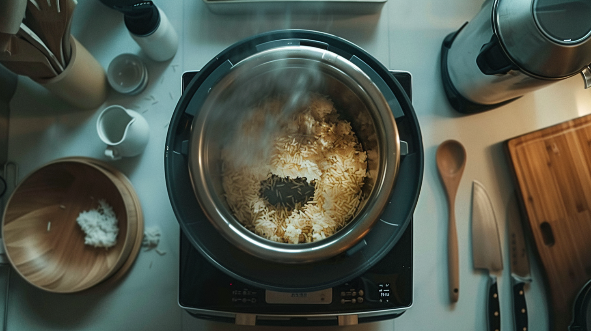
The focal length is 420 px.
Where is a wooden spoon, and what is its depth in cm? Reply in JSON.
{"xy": [451, 182], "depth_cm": 72.1}
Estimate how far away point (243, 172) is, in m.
0.594
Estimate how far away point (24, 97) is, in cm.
74.7
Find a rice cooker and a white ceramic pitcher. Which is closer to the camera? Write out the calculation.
Rice cooker: at (353, 105), depth ≈ 59.1 cm
White ceramic pitcher: at (122, 132), depth ≈ 71.8 cm
Comparison: 59.1 < 71.8
Closer: rice cooker
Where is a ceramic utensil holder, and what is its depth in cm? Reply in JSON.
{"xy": [80, 80], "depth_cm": 66.9}
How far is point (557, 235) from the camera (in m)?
0.703
